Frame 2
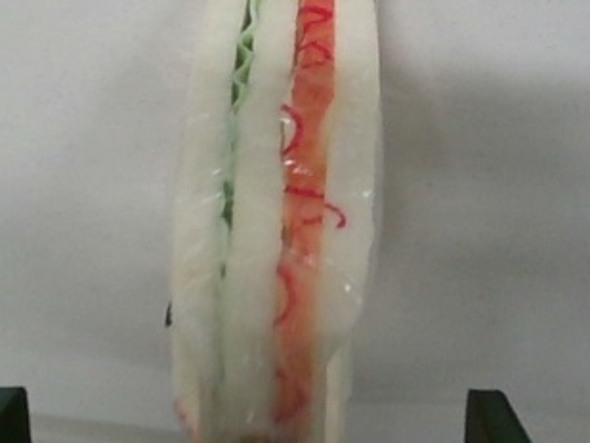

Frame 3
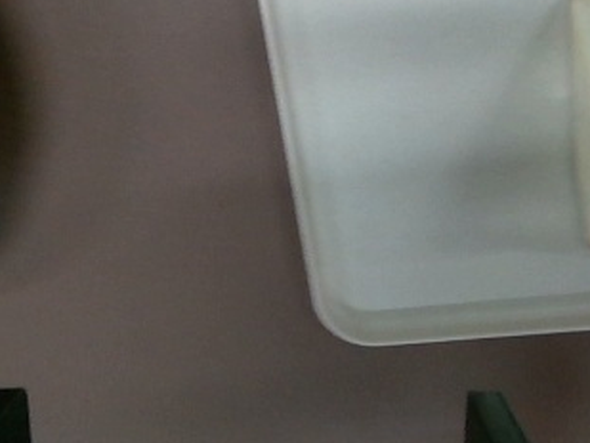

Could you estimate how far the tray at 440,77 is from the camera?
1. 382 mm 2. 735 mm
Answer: 1
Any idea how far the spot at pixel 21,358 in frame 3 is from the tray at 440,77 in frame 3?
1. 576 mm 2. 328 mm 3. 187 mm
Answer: 2
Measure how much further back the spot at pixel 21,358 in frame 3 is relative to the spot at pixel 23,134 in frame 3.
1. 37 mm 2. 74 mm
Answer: 2
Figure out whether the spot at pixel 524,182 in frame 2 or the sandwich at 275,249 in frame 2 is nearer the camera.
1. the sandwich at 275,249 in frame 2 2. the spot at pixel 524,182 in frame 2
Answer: 1
